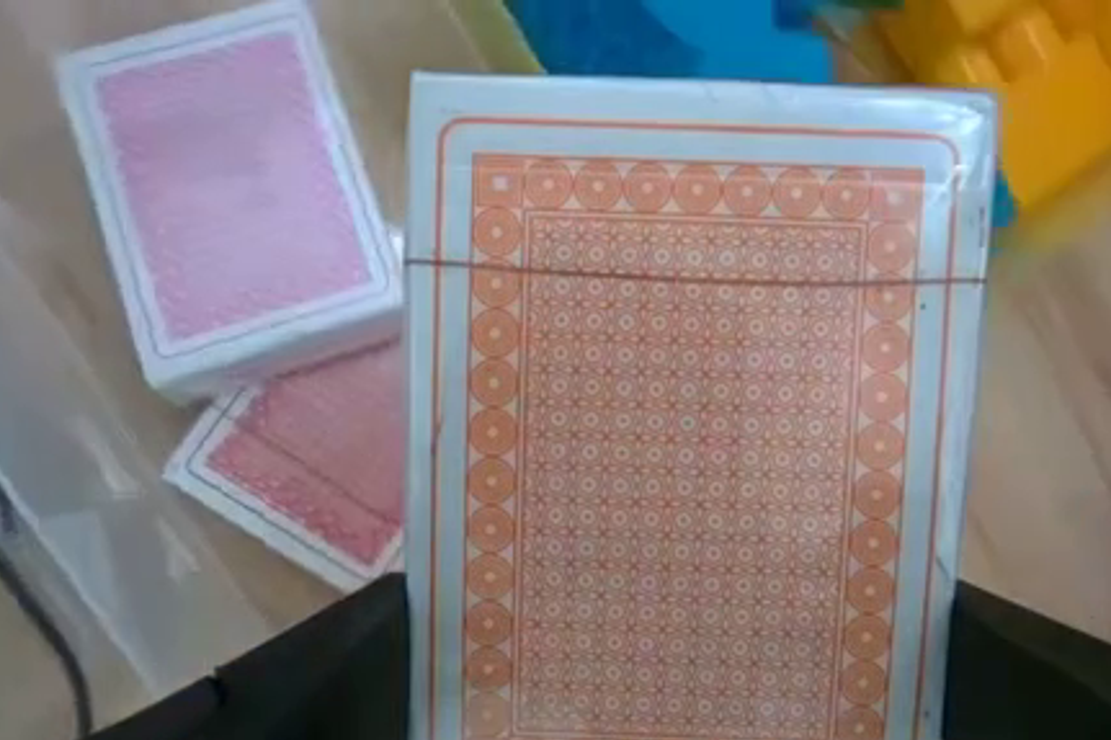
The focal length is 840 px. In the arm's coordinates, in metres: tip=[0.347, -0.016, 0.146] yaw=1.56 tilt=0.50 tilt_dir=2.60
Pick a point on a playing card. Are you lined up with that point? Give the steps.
Playing card: pixel (694, 246)
Where the gripper would land: (678, 610)
Error right in the picture ≈ -0.004 m
Error up in the picture ≈ 0.043 m
Picture right, in the arm's axes = (cos(yaw), sin(yaw)) = (cos(1.56), sin(1.56)) = (0.011, 1.000)
Picture up, in the arm's axes = (-sin(yaw), cos(yaw)) = (-1.000, 0.011)
Move = error right * picture right + error up * picture up = -0.004 * (0.011, 1.000) + 0.043 * (-1.000, 0.011) = (-0.043, -0.004) m
New position = tip + move = (0.347, -0.016) + (-0.043, -0.004) = (0.304, -0.020) m
Distance to move = sqrt((-0.043)^2 + (-0.004)^2) = 0.043 m
Lined up (within 0.02 m)? 0.043 >= 0.02, so no
